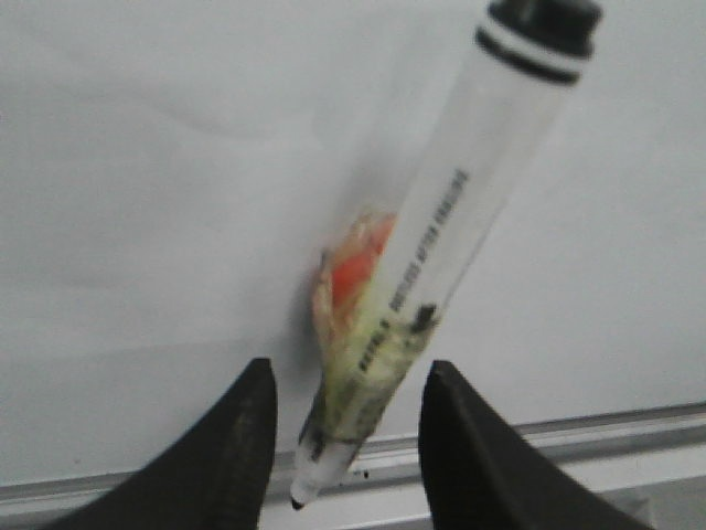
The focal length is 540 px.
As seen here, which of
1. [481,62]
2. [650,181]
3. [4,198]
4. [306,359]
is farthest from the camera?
[306,359]

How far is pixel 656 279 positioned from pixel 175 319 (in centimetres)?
12.6

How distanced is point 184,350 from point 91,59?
2.88 inches

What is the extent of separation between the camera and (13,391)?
0.432 feet

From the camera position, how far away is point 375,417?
0.401 ft

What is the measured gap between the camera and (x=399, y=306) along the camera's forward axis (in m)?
0.102

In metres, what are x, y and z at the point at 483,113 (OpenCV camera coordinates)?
(0.019, -0.019, 0.078)

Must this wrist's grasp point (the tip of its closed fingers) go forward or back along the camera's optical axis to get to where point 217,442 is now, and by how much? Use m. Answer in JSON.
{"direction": "back", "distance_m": 0.037}

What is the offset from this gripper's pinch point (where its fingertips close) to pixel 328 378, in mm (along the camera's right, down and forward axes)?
(-5, -3, 5)

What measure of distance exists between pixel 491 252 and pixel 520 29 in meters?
0.066

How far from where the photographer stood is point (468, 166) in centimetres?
8.3

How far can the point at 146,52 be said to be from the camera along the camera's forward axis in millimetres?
84

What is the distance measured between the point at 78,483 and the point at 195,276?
94mm

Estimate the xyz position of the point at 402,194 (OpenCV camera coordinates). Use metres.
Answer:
(0.010, -0.010, 0.113)

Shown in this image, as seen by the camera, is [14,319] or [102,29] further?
[14,319]

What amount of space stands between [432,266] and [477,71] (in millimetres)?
35

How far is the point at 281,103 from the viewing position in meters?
0.094

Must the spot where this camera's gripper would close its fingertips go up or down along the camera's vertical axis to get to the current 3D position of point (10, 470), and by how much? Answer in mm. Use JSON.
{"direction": "down", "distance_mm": 31}

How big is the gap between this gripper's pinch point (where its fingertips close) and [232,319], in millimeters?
34

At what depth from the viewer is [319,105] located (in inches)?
3.76

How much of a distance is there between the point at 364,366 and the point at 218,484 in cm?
4.7

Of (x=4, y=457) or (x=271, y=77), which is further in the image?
(x=4, y=457)

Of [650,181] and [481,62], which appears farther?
[650,181]

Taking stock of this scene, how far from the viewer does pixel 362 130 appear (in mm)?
101

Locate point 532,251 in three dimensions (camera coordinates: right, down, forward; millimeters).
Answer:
(43, 2, 132)

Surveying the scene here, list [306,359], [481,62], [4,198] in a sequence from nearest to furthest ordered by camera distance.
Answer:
[481,62] < [4,198] < [306,359]

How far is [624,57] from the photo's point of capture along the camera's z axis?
10.1 centimetres
